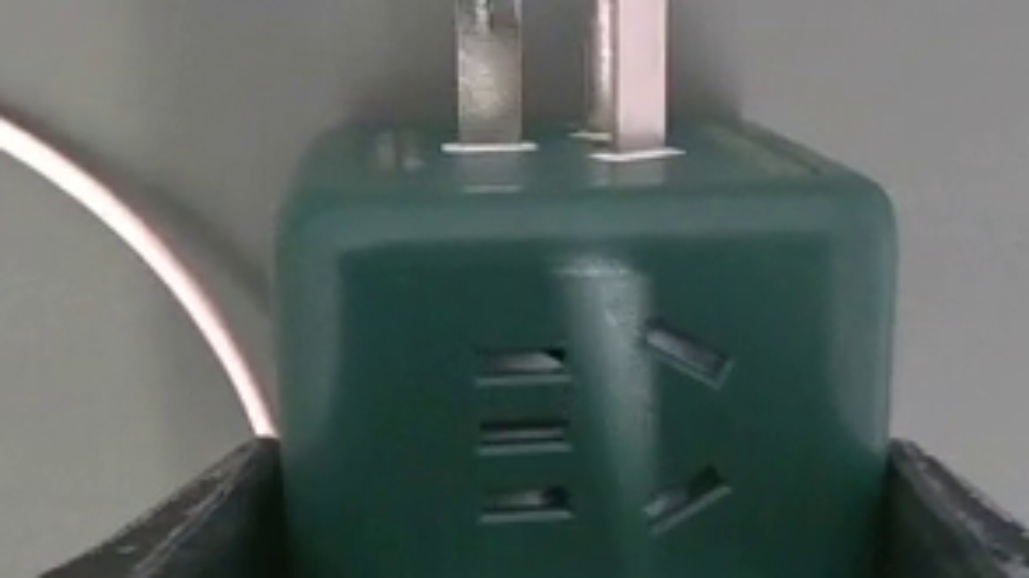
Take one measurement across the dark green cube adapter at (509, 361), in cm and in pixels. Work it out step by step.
Actual size ≈ 5.5 cm
Edge pixels: (281, 369), (886, 350)
Size in pixels = √((886 - 281)² + (369 - 350)²) = 605 px
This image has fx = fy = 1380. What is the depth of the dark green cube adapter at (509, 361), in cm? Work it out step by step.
Distance = focal length × actual size / size in pixels = 1380 × 5.5 / 605 = 12.5 cm
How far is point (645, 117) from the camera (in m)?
0.15
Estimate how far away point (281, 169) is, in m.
0.17
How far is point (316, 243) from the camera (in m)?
0.12
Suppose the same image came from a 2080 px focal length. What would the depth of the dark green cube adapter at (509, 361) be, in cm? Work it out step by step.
Distance = focal length × actual size / size in pixels = 2080 × 5.5 / 605 = 18.9 cm
